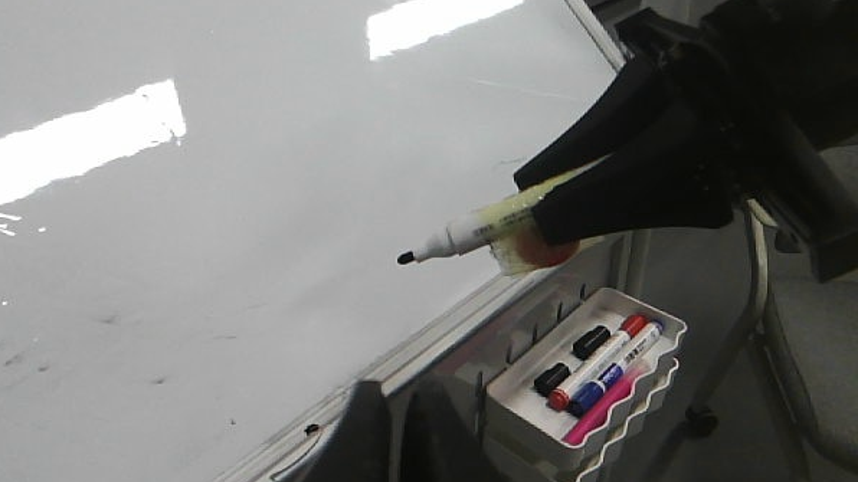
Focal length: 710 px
Side offset from my fingertips to the marker tray at (533,430)? Answer in a sentence.
Answer:
My estimate is 4 inches to the right.
Give the along-axis distance from the fingertip plane to the marker tray at (533,430). Tell me briefly.
Answer:
Approx. 14 inches.
